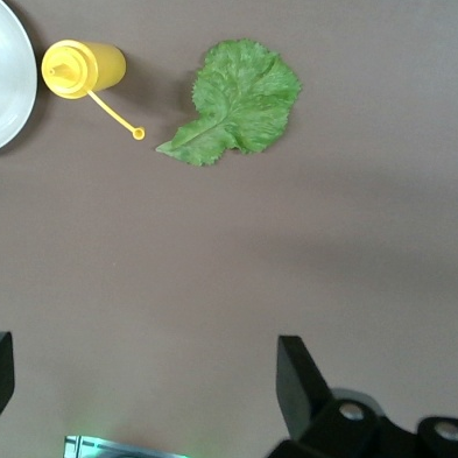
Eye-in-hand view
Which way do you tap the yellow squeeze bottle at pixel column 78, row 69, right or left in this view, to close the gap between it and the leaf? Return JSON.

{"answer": "right"}

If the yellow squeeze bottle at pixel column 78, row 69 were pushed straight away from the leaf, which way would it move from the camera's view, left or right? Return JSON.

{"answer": "left"}

